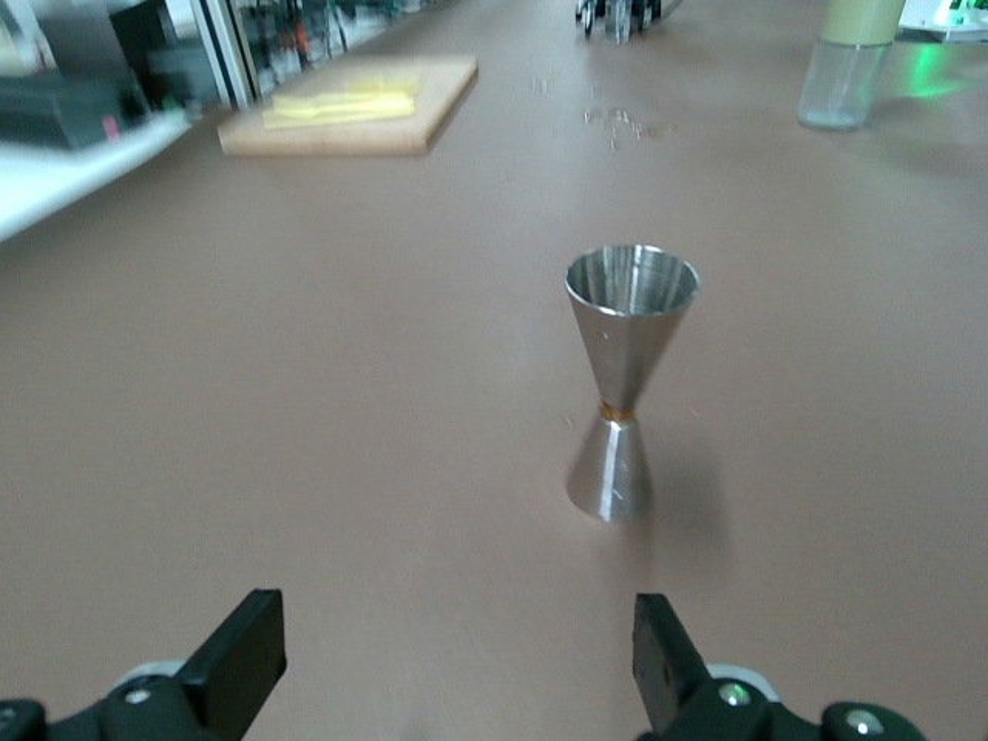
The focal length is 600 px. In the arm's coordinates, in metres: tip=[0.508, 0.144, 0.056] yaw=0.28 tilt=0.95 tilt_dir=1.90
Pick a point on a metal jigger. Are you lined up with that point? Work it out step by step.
Metal jigger: pixel (633, 292)
Spot straight below the gripper: (487, 705)
Error right in the picture ≈ 0.065 m
Error up in the picture ≈ 0.109 m
Picture right, in the arm's axes = (cos(yaw), sin(yaw)) = (cos(0.28), sin(0.28)) = (0.961, 0.276)
Picture up, in the arm's axes = (-sin(yaw), cos(yaw)) = (-0.276, 0.961)
Move = error right * picture right + error up * picture up = 0.065 * (0.961, 0.276) + 0.109 * (-0.276, 0.961) = (0.032, 0.123) m
Goal = tip + move = (0.508, 0.144) + (0.032, 0.123) = (0.540, 0.267) m
Length of the move = sqrt(0.032^2 + 0.123^2) = 0.127 m
Lined up (within 0.02 m)? 0.127 >= 0.02, so no
